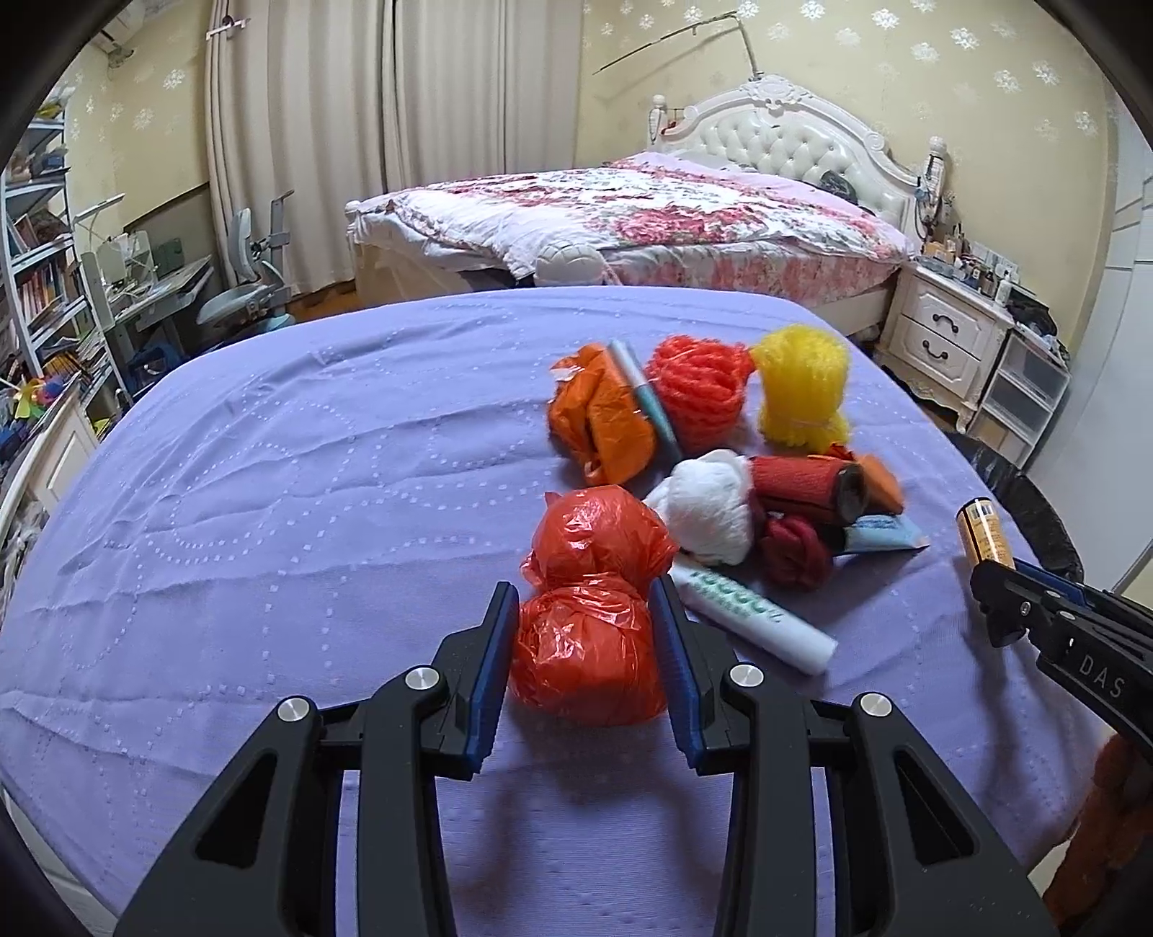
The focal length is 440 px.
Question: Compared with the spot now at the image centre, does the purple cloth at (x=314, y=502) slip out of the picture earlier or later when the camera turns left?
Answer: later

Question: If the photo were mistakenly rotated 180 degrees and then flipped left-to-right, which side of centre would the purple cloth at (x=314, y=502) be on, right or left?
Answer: left

